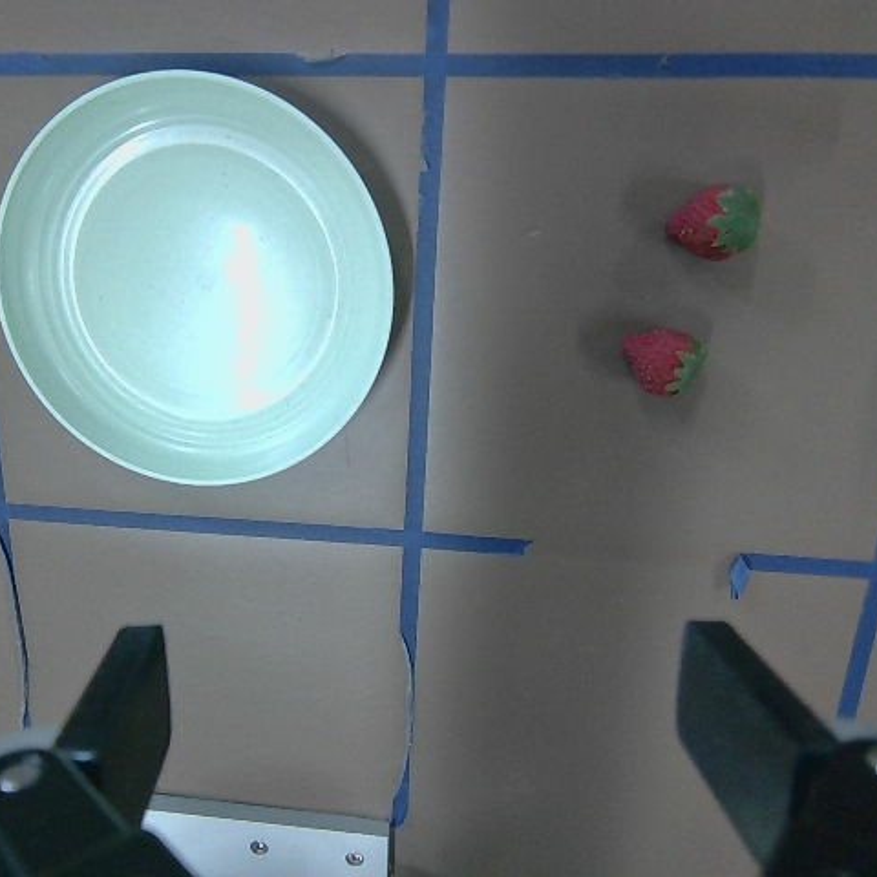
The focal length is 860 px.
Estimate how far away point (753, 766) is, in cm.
11.7
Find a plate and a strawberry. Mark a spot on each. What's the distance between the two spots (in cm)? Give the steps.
Plate: pixel (192, 278), depth ≈ 42.2 cm
Strawberry: pixel (717, 223), depth ≈ 36.1 cm
Gap in the image plane ≈ 23.4 cm
Depth gap = 42.2 - 36.1 = 6.1 cm
Straight-line distance = √(gap in the image plane² + depth gap²) = √(23.4² + 6.1²) = 24.2 cm
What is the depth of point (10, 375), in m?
0.459
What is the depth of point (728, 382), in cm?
41.2
